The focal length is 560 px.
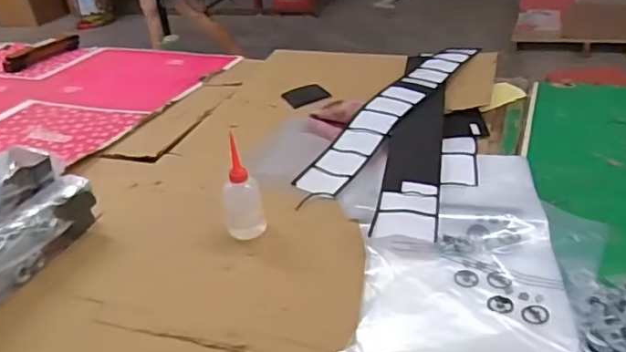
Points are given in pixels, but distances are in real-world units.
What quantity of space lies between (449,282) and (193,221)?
16.68 inches

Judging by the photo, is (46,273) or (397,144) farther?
(397,144)

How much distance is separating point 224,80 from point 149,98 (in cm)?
20.2

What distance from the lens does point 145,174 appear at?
1.048 metres

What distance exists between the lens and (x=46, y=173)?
2.985 ft

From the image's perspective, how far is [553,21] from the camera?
2.534m

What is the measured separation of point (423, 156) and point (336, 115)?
0.221 meters

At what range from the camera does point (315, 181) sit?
0.990 m

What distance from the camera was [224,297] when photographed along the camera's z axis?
2.631 feet

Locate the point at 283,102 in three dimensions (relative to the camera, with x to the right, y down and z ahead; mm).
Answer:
(-64, -164, 1249)

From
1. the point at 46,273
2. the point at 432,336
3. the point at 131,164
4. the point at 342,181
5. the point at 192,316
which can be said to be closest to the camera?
the point at 432,336

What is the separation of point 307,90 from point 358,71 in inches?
5.34

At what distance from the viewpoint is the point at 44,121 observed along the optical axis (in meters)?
1.288

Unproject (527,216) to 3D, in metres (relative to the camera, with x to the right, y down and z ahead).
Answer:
(0.329, 0.062, 0.848)

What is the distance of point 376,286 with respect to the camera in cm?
77.2

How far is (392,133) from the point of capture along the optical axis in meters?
1.044

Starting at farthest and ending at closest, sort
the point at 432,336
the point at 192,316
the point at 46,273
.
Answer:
the point at 46,273 > the point at 192,316 > the point at 432,336

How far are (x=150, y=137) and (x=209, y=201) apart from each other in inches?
10.79

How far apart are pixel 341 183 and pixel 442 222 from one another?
0.202m

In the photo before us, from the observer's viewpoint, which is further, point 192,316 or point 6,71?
point 6,71

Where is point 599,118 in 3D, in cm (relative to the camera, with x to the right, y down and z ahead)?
(58.9, -11.9, 112.4)

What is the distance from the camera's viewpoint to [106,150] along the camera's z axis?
3.743 ft

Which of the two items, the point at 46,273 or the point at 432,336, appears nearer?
the point at 432,336
